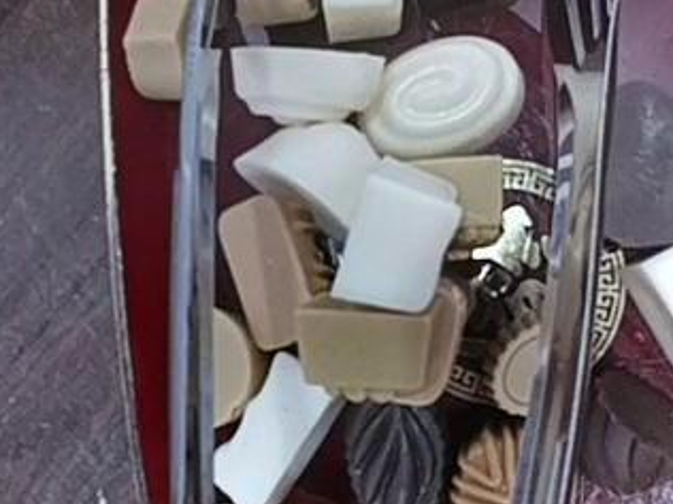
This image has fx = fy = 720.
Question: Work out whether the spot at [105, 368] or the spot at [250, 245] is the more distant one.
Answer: the spot at [105, 368]

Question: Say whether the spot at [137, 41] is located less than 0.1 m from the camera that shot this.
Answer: no

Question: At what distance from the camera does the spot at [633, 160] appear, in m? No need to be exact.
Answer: about 0.13 m

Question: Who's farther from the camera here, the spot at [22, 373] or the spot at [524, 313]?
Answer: the spot at [22, 373]

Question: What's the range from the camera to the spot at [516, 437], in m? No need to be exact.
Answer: about 0.14 m

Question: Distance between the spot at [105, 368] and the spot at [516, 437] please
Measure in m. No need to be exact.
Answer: about 0.10 m

